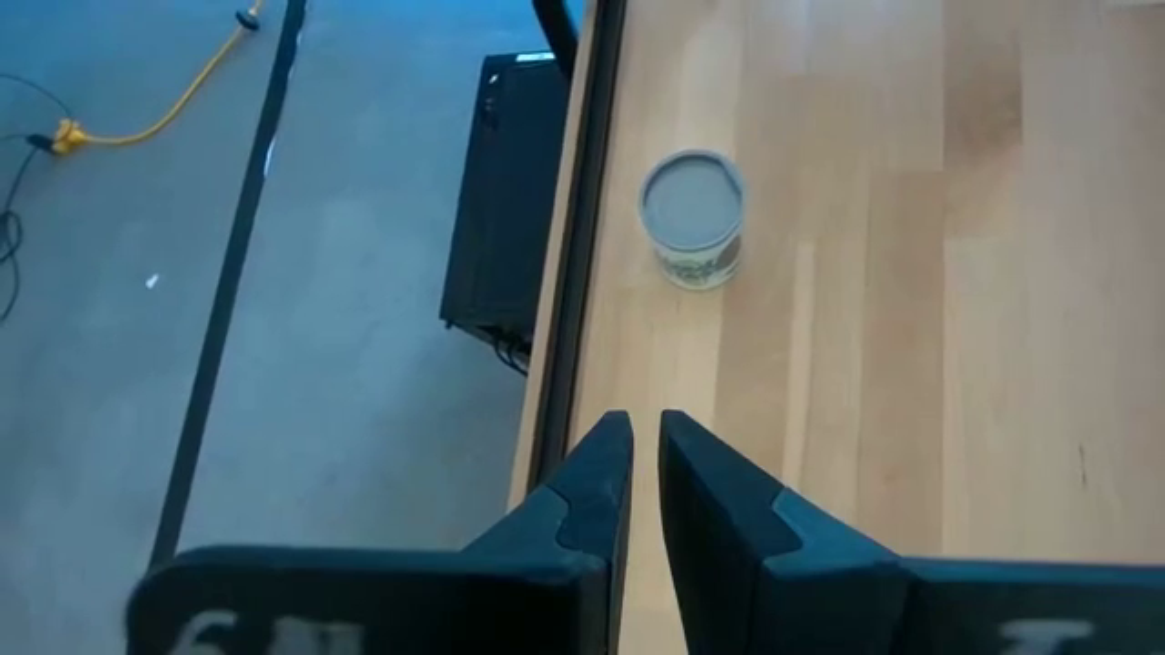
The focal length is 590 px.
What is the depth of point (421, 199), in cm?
156.3
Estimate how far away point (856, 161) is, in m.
0.421
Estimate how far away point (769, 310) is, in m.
0.412
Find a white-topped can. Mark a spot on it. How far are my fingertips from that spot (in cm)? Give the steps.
Where the fingertips would meet: pixel (642, 437), depth ≈ 11.0 cm
White-topped can: pixel (694, 188), depth ≈ 36.0 cm
Forward = object depth - fingertip depth = 36.0 - 11.0 = 25.0 cm
Right of the fingertips ≈ 5.5 cm
Down from the fingertips ≈ -10.8 cm
Straight-line distance = √(forward² + right² + down²) = √(25.0² + 5.5² + (-10.8)²) = 27.8 cm
